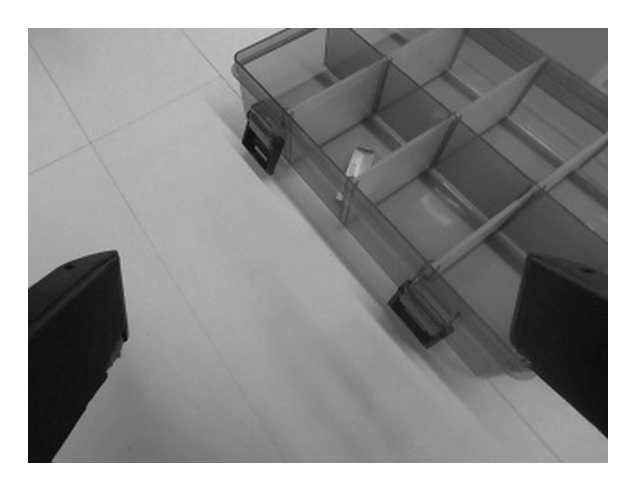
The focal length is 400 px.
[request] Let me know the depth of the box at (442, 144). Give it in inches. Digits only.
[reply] 8.0
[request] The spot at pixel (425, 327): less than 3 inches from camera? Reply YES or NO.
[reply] NO
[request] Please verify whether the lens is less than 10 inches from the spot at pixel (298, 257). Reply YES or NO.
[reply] YES
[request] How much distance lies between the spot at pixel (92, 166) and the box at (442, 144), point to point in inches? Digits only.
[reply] 7.6
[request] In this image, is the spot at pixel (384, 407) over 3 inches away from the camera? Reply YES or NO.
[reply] YES
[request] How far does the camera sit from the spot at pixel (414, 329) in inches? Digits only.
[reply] 7.1
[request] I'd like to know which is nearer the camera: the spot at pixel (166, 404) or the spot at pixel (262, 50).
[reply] spot at pixel (166, 404)
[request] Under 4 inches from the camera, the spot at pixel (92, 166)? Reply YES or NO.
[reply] NO
